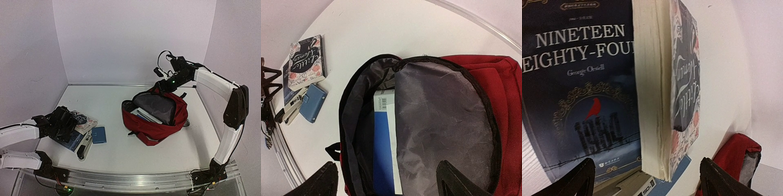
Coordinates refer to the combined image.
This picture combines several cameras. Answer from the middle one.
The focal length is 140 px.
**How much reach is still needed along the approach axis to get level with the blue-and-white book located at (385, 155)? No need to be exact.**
Around 14 centimeters to go.

